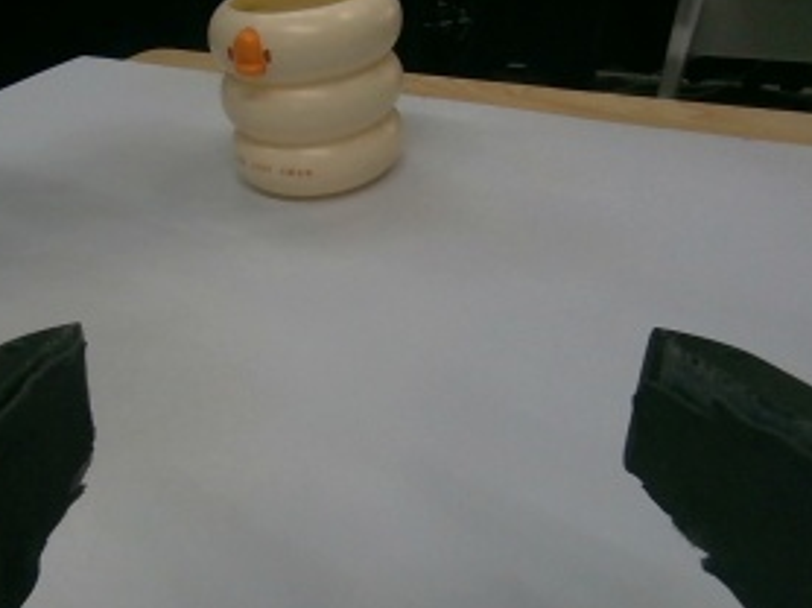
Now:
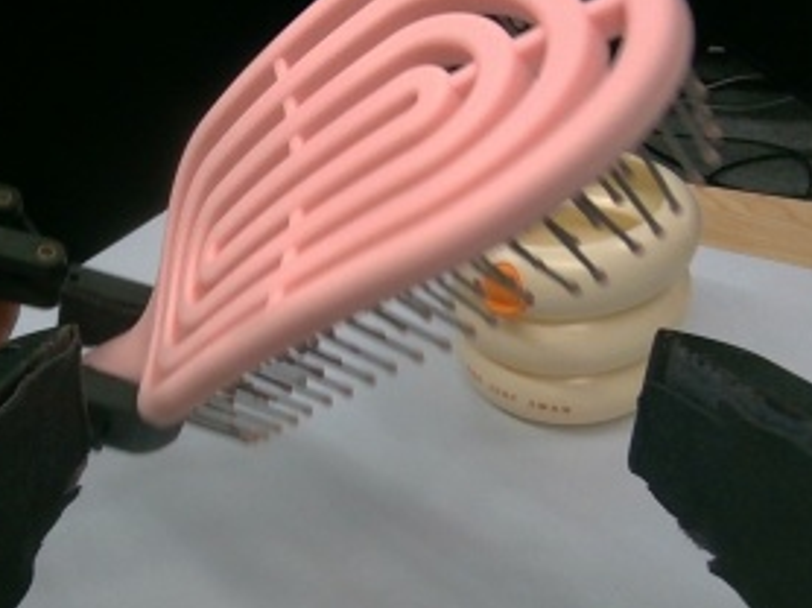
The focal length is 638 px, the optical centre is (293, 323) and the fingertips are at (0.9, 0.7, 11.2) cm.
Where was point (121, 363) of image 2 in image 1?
out of view
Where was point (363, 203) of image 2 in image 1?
out of view
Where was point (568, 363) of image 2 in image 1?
[307, 130]
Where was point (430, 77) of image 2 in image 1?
out of view
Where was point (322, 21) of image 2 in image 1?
out of view
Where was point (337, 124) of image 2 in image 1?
out of view
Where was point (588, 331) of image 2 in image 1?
[322, 98]
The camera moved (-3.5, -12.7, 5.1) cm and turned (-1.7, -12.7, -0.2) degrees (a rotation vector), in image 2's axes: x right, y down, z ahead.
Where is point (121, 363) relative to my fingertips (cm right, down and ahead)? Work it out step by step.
Same point in image 1: out of view, so can't triangulate
Depth ≈ 15.4 cm
Right of the camera = (x - centre x) * depth / focal length = (121 - 293) * 15.4 / 638 = -4.2 cm
Down from the camera = (y - centre y) * depth / focal length = (363 - 323) * 15.4 / 638 = 1.0 cm
Offset = (right, down, depth) - fingertips = (-4.2, 1.0, 15.4) - (0.9, 0.7, 11.2) = (-5.1, 0.3, 4.2) cm
Between the fingers? no
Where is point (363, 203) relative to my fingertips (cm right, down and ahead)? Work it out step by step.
Same point in image 1: out of view, so can't triangulate
Depth ≈ 9.3 cm
Right of the camera = (x - centre x) * depth / focal length = (363 - 293) * 9.3 / 638 = 1.0 cm
Down from the camera = (y - centre y) * depth / focal length = (203 - 323) * 9.3 / 638 = -1.7 cm
Offset = (right, down, depth) - fingertips = (1.0, -1.7, 9.3) - (0.9, 0.7, 11.2) = (0.1, -2.4, -1.9) cm
Between the fingers? no
